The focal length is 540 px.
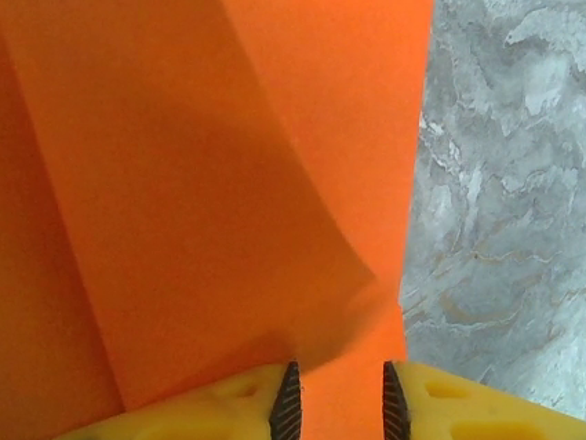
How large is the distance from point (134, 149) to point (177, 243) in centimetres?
1.5

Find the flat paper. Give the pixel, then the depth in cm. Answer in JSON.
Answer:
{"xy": [162, 162], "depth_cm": 7.1}

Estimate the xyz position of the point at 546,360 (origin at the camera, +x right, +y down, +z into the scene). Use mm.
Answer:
(95, 53, 199)

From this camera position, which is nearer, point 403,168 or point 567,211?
point 403,168

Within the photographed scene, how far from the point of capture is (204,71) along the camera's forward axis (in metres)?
0.070

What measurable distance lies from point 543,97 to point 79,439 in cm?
12.7

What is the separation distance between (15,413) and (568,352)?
0.212 metres

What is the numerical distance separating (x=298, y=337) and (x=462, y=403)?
0.113ft

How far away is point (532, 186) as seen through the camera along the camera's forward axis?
0.479 feet

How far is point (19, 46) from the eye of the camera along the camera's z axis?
0.181ft

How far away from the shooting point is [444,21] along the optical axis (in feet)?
0.320

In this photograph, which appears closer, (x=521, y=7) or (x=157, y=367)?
(x=157, y=367)

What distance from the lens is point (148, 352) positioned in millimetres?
80

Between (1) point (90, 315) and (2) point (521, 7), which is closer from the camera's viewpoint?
(1) point (90, 315)

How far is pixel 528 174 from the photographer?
0.464 feet

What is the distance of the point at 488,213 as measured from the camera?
13.2 centimetres

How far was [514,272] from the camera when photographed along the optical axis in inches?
6.08

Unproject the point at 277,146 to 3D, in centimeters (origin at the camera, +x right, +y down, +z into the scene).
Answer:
(-0.2, -1.1, 8.1)
